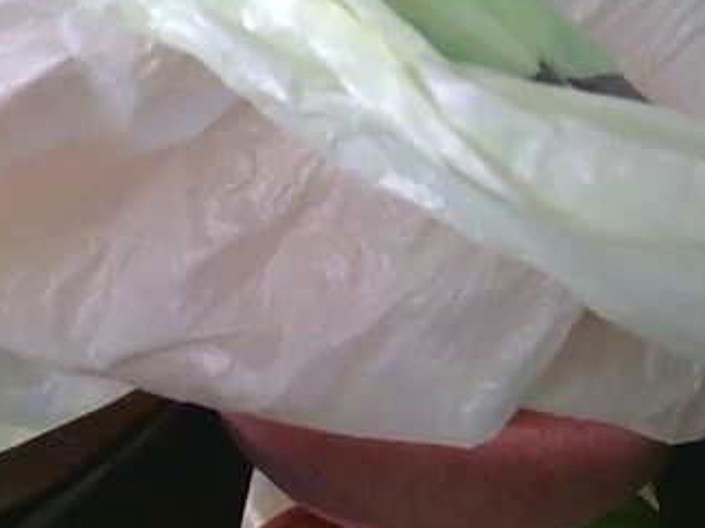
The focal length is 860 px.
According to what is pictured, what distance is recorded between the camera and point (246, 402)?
0.113 m

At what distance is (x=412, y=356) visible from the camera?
109mm

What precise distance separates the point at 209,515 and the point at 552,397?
0.051m

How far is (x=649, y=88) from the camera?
15.3 cm

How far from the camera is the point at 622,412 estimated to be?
11.0cm

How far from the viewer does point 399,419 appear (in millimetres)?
108

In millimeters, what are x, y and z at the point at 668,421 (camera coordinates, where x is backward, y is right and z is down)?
(-111, 42, 21)

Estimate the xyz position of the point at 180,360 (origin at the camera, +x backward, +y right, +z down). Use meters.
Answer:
(-0.120, -0.022, 0.013)

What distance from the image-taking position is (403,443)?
108 millimetres

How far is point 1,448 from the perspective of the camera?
20.2 centimetres

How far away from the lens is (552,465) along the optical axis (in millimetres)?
107

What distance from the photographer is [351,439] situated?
0.110m

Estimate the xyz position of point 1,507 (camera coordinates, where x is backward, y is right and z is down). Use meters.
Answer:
(-0.082, -0.031, 0.022)
